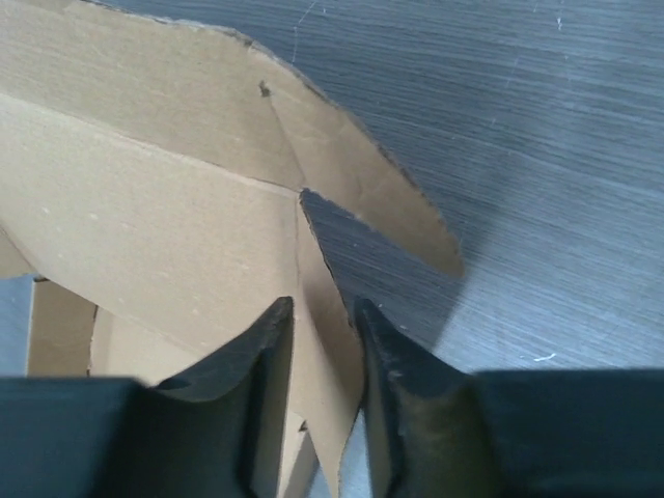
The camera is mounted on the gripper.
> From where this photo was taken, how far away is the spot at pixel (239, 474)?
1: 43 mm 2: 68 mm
2
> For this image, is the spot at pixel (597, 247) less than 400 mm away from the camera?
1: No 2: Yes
2
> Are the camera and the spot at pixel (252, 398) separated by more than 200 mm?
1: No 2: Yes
1
